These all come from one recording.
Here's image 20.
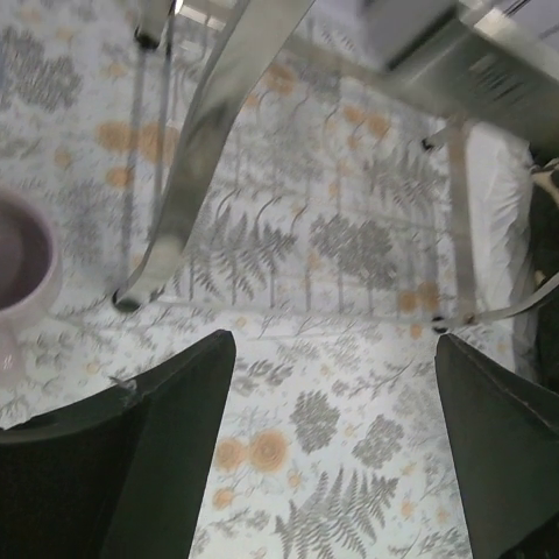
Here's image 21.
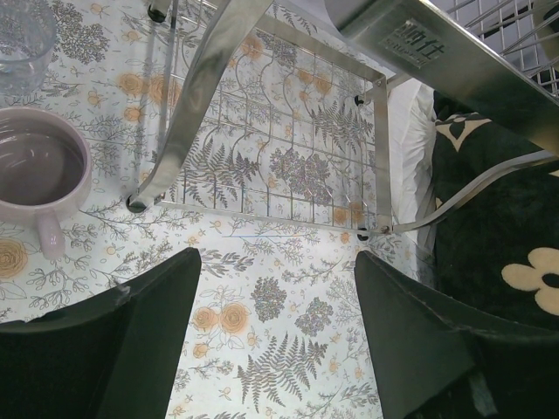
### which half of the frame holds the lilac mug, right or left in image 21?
left

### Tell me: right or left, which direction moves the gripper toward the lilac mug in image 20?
left

